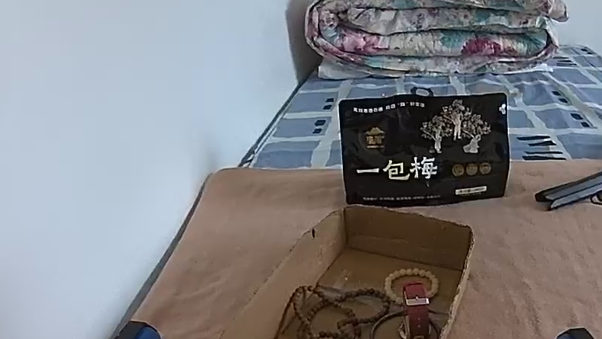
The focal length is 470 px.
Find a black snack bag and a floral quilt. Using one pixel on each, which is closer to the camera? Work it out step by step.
Black snack bag: pixel (411, 149), depth ≈ 63.6 cm
Floral quilt: pixel (462, 11), depth ≈ 120.1 cm
Depths: 63.6 < 120.1
Answer: black snack bag
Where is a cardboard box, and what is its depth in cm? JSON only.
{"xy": [356, 245], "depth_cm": 57.5}
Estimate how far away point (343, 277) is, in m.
0.529
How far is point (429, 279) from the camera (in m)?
0.510
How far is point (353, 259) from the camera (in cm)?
55.7
